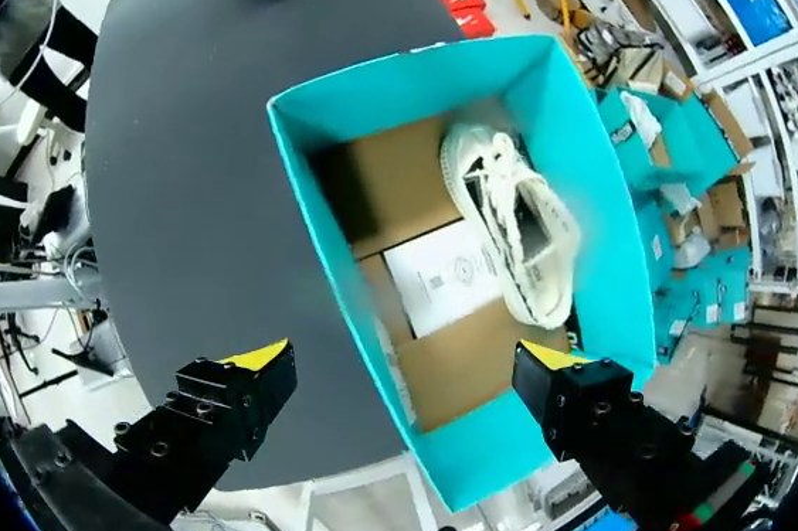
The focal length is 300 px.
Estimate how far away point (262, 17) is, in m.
0.332
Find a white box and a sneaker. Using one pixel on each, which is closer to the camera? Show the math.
White box: pixel (444, 273), depth ≈ 36.1 cm
Sneaker: pixel (510, 204), depth ≈ 28.1 cm
Comparison: 28.1 < 36.1
Closer to the camera: sneaker
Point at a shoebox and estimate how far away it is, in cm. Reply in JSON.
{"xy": [359, 132], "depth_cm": 32.4}
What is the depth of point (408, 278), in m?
0.354
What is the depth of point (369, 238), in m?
0.347
